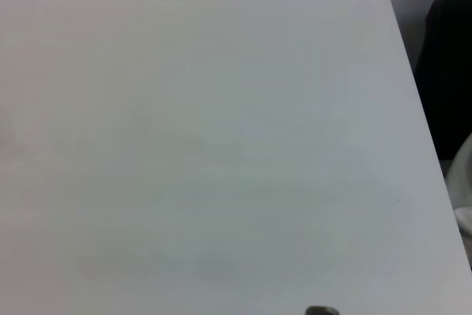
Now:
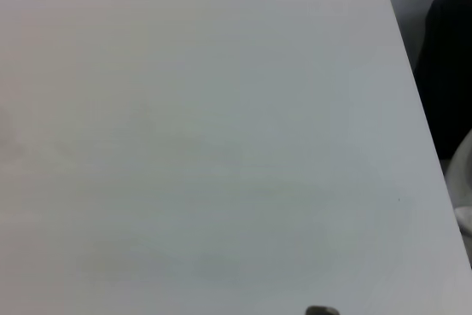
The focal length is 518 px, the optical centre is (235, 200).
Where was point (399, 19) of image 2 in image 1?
[400, 19]
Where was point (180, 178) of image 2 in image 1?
[179, 178]
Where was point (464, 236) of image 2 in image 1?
[464, 237]
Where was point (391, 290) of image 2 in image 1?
[390, 291]
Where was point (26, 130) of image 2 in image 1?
[26, 129]
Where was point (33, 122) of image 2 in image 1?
[33, 121]
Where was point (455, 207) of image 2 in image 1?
[455, 208]
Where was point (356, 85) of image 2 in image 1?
[356, 86]
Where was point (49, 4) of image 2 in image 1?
[50, 4]
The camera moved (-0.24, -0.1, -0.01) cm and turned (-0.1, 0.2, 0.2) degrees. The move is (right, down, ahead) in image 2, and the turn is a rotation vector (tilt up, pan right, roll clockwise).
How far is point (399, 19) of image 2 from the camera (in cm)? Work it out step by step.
Same point in image 1: (400, 19)
Lens distortion: small
With the camera's turn undone = (400, 19) rotated by (0.1, -0.2, -0.2) degrees = (397, 18)
Parallax in x = 397 - 399 = -2 px, too small to triangulate
Depth ≈ 94.0 cm
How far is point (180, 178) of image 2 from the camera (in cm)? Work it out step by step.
Same point in image 1: (179, 178)
Lens distortion: small
With the camera's turn undone = (179, 178) rotated by (0.1, -0.2, -0.2) degrees = (177, 177)
Parallax in x = 177 - 180 = -3 px, too small to triangulate
Depth ≈ 54.1 cm
